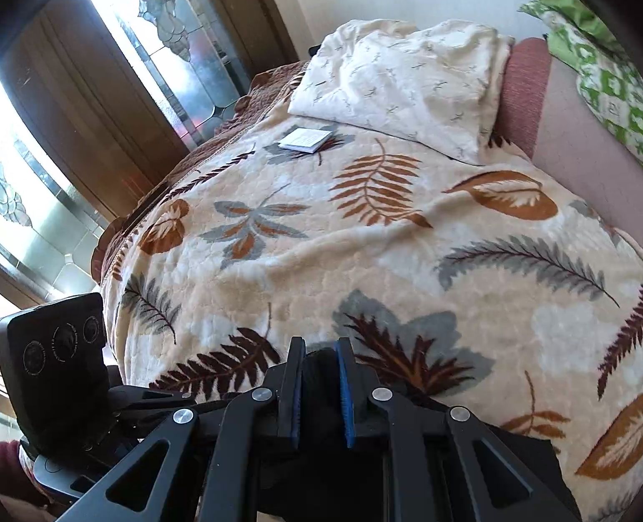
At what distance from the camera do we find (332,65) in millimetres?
412

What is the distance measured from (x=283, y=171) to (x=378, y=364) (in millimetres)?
320

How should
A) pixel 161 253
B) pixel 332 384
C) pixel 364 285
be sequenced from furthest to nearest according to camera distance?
pixel 161 253 > pixel 364 285 > pixel 332 384

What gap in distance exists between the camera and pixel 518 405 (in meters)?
0.148

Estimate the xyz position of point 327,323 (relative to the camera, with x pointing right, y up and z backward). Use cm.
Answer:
(0.6, -5.9, -24.0)

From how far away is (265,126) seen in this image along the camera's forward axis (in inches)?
19.71

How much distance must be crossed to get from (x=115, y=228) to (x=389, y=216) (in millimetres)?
615

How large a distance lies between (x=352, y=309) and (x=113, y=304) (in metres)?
0.425

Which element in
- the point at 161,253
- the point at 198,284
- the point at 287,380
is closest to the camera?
the point at 287,380

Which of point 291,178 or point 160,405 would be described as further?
point 291,178

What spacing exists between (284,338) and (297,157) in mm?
301

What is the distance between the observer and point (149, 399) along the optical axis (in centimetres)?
13.2

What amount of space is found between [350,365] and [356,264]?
0.582ft

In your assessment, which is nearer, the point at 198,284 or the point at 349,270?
the point at 349,270

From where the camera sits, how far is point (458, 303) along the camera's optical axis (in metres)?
0.217

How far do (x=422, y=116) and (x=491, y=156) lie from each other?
12.3 centimetres

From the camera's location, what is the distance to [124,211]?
755mm

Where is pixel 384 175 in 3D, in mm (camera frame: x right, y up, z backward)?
(86, 118, -331)

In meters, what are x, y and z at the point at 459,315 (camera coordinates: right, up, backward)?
(0.129, -0.049, -0.211)

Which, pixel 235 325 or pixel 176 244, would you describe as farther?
pixel 176 244

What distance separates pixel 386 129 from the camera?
1.186 ft

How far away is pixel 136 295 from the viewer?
1.044 feet

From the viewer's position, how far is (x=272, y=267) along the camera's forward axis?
0.277 meters
